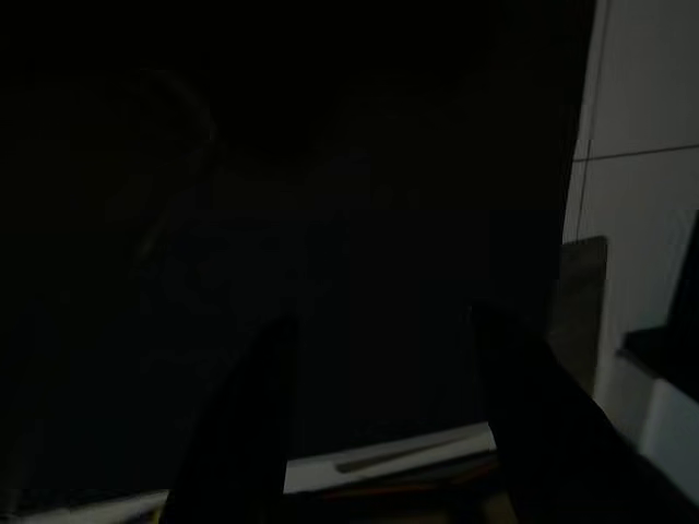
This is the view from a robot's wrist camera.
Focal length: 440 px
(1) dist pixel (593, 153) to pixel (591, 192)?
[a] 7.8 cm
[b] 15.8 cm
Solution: a
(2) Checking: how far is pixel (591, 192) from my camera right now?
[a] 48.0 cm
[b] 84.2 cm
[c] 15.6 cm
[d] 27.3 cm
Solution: b
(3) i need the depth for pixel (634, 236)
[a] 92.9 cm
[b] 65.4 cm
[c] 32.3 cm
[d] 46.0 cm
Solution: a
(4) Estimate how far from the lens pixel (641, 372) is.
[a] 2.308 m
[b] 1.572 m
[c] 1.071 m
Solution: c
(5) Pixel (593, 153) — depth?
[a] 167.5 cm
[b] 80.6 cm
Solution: b
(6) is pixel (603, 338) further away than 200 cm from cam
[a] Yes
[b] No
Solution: b
